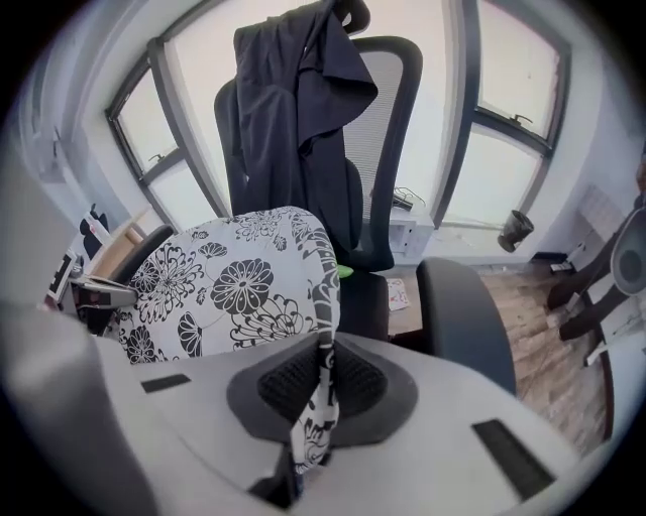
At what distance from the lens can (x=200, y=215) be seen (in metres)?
1.003

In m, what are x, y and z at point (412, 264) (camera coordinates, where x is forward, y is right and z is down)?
(0.742, 0.459, 0.033)

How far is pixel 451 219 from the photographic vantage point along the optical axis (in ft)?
2.737

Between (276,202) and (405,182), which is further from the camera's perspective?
(405,182)

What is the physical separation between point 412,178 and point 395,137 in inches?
26.65

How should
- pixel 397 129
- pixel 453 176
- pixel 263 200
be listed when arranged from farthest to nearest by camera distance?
1. pixel 453 176
2. pixel 263 200
3. pixel 397 129

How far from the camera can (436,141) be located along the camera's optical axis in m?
0.542

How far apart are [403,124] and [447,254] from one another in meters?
0.764

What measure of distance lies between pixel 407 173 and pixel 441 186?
20.8cm

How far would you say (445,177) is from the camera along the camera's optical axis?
626mm

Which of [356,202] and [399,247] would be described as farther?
[399,247]

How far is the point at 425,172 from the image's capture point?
0.671m

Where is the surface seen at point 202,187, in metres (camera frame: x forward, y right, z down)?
(0.816, -0.836, -0.480)

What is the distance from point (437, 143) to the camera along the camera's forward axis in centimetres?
54.7

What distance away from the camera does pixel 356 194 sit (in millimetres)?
243

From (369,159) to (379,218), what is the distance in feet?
0.327

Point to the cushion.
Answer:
(237, 283)

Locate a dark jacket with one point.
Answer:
[298, 112]

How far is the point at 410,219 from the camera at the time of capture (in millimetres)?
589
